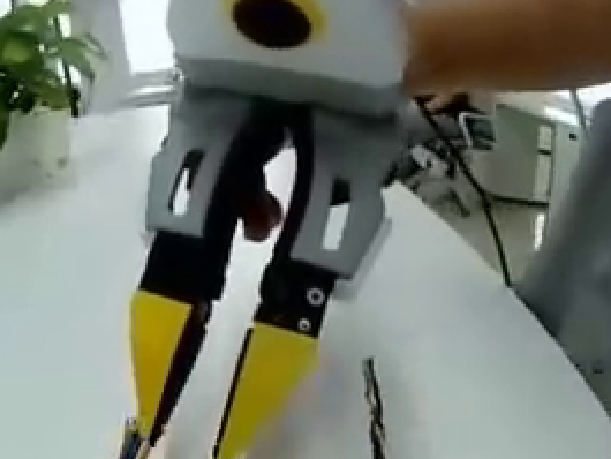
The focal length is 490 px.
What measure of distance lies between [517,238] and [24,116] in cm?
293.8

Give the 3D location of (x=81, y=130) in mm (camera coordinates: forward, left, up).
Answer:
(1314, 622, 320)

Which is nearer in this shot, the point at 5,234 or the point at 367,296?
the point at 367,296

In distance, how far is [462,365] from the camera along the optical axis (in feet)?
0.850

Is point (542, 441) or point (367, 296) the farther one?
point (367, 296)

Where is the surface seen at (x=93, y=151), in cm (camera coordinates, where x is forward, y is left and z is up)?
(91.4, 40.9, 17.4)

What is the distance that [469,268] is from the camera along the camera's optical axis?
0.389 m

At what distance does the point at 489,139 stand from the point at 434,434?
345.4cm

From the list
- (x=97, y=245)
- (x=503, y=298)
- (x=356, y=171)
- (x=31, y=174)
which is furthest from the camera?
(x=31, y=174)

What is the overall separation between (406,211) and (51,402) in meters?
0.403

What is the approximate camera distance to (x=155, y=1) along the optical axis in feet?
16.357

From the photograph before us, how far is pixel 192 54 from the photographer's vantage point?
0.154m

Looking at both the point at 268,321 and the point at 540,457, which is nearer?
the point at 268,321

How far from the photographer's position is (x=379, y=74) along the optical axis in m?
0.148

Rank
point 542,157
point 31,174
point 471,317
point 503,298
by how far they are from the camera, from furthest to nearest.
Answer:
point 542,157
point 31,174
point 503,298
point 471,317

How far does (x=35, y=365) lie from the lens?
237 millimetres

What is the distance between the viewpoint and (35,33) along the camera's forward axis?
1.894 feet

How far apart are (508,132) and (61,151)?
3.408 metres

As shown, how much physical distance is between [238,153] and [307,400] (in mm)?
121

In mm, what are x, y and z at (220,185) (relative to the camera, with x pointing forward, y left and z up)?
(170, 29, 16)

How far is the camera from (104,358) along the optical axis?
24.6 cm

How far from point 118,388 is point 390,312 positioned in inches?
6.87

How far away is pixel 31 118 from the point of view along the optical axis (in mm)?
606
